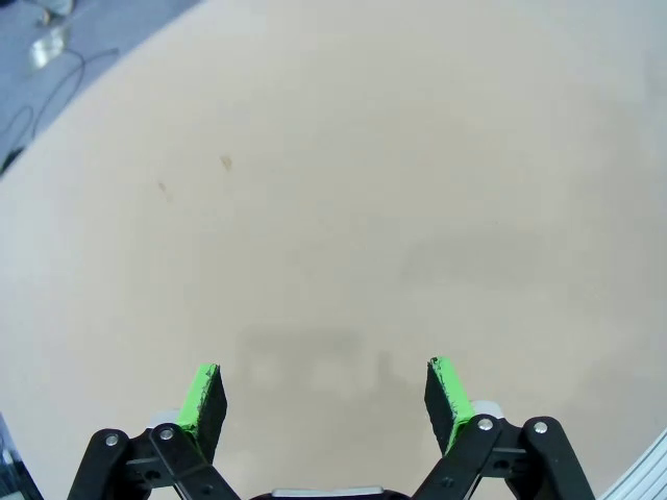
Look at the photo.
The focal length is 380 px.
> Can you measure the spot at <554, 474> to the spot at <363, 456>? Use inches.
7.2
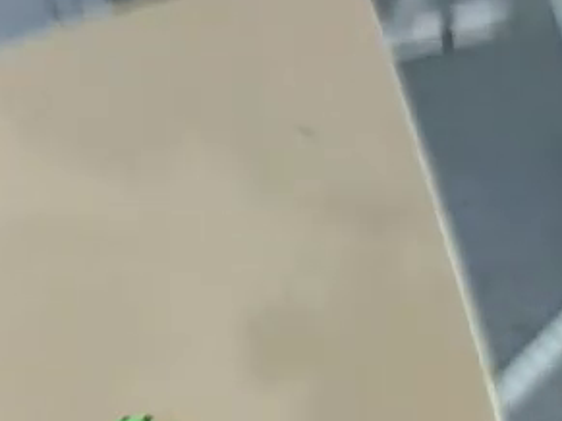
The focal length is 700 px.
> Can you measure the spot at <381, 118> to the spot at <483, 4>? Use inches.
46.5
